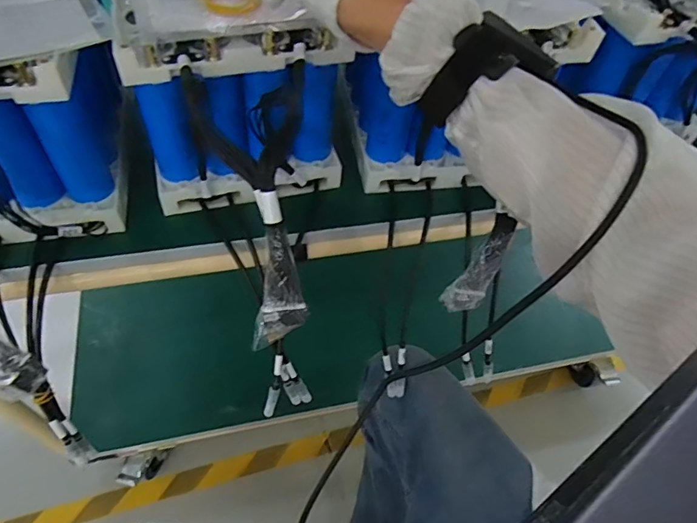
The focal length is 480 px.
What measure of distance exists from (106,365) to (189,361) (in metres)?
0.149

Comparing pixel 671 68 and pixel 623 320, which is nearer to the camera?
pixel 623 320

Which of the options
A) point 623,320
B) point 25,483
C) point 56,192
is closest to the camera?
point 623,320

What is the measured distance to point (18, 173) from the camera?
0.379 meters

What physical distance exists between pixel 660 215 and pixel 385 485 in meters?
0.474

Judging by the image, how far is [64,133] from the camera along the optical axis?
0.370m

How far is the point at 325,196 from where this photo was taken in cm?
48.1

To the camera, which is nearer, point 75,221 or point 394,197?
point 75,221

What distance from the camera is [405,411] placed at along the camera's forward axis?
563 millimetres

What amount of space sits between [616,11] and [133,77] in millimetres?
412

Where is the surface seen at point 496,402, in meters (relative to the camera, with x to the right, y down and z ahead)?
(0.328, 0.313, 1.082)

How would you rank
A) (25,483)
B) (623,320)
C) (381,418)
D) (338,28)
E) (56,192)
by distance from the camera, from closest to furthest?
(623,320)
(338,28)
(56,192)
(381,418)
(25,483)

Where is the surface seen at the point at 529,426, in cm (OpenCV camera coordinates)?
(39.4, 36.0, 106.3)

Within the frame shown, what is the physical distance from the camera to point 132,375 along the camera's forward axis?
87.2cm

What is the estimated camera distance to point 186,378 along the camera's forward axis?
2.919ft

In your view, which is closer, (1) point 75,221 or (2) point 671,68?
(1) point 75,221

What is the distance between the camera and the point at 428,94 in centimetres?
29.9

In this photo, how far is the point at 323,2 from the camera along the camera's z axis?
292 millimetres

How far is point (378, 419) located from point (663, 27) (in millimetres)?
490

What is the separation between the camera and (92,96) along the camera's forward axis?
0.383 meters

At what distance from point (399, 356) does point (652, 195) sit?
300 millimetres

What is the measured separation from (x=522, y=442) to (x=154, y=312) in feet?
2.720

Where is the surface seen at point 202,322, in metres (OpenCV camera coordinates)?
(-0.287, 0.120, 0.930)
